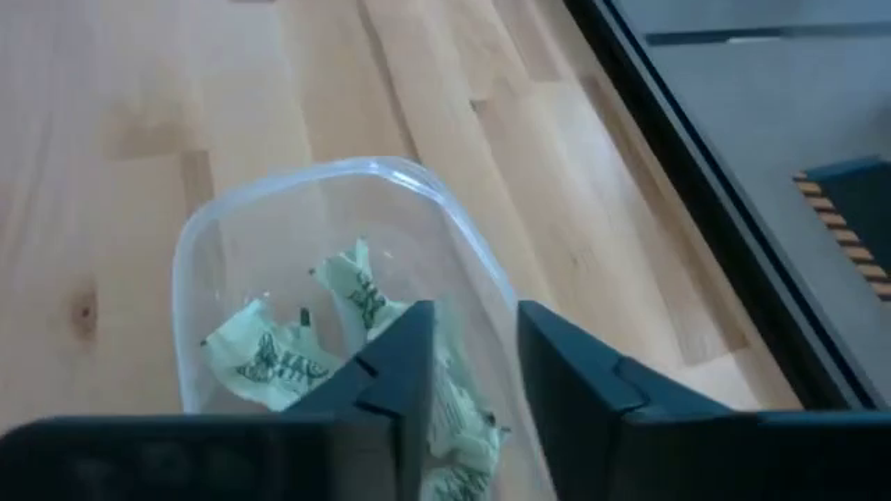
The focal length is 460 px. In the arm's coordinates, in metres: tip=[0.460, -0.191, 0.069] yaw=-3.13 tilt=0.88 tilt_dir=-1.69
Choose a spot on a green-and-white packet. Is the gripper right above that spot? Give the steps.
Green-and-white packet: pixel (270, 362)
Where the gripper would land: (444, 383)
Offset right in the picture ≈ -0.058 m
Offset up in the picture ≈ 0.001 m
Picture right, in the arm's axes = (cos(yaw), sin(yaw)) = (cos(-3.13), sin(-3.13)) = (-1.000, -0.012)
Picture up, in the arm's axes = (-sin(yaw), cos(yaw)) = (0.012, -1.000)
Move = offset right × picture right + offset up × picture up = -0.058 × (-1.000, -0.012) + 0.001 × (0.012, -1.000) = (0.058, 0.000) m
New position = tip + move = (0.460, -0.191) + (0.058, 0.000) = (0.518, -0.191) m
Length of the move = √(0.058² + 0.000²) = 0.058 m
Lined up (within 0.02 m)? 0.058 ≥ 0.02, so no
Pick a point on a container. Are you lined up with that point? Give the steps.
Container: pixel (288, 220)
Where the gripper would land: (444, 383)
Offset right in the picture ≈ -0.066 m
Offset up in the picture ≈ 0.068 m
Picture right, in the arm's axes = (cos(yaw), sin(yaw)) = (cos(-3.13), sin(-3.13)) = (-1.000, -0.012)
Picture up, in the arm's axes = (-sin(yaw), cos(yaw)) = (0.012, -1.000)
Move = offset right × picture right + offset up × picture up = -0.066 × (-1.000, -0.012) + 0.068 × (0.012, -1.000) = (0.067, -0.067) m
New position = tip + move = (0.460, -0.191) + (0.067, -0.067) = (0.527, -0.258) m
Length of the move = √(0.067² + (-0.067)²) = 0.095 m
Lined up (within 0.02 m)? 0.095 ≥ 0.02, so no
